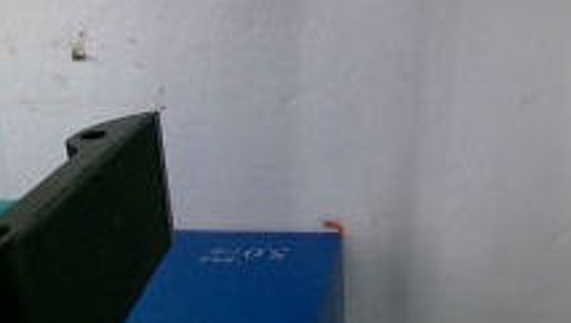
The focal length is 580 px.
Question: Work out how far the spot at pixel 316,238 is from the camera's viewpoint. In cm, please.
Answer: roughly 25.3 cm

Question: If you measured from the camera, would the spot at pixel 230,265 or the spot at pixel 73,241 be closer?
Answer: the spot at pixel 73,241

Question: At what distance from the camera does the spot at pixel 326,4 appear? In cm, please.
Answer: roughly 24.1 cm

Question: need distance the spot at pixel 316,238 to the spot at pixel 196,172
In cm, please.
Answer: roughly 6.1 cm

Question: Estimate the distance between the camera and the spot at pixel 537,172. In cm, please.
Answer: roughly 23.8 cm

